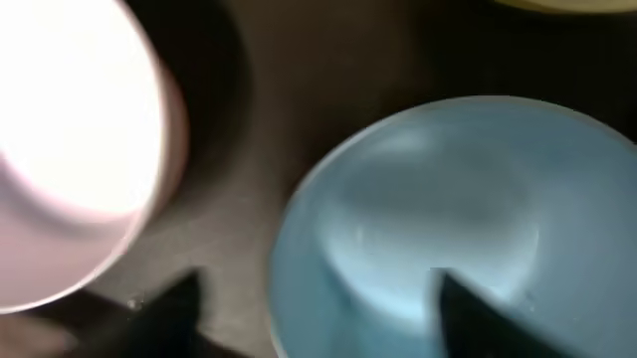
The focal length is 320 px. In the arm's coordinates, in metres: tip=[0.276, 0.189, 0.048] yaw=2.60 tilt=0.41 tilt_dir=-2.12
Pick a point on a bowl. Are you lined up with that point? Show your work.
Bowl: at (481, 188)
Going straight down, the gripper lands at: (315, 255)
Error right in the picture ≈ 0.072 m
Error up in the picture ≈ 0.029 m
Picture right, in the arm's axes = (cos(yaw), sin(yaw)) = (cos(2.60), sin(2.60)) = (-0.857, 0.516)
Picture up, in the arm's axes = (-sin(yaw), cos(yaw)) = (-0.516, -0.857)
Move = error right × picture right + error up × picture up = 0.072 × (-0.857, 0.516) + 0.029 × (-0.516, -0.857) = (-0.077, 0.012) m
New position = tip + move = (0.276, 0.189) + (-0.077, 0.012) = (0.199, 0.201) m
Distance to move = √((-0.077)² + 0.012²) = 0.078 m
Lined up (within 0.02 m)? 0.078 ≥ 0.02, so no
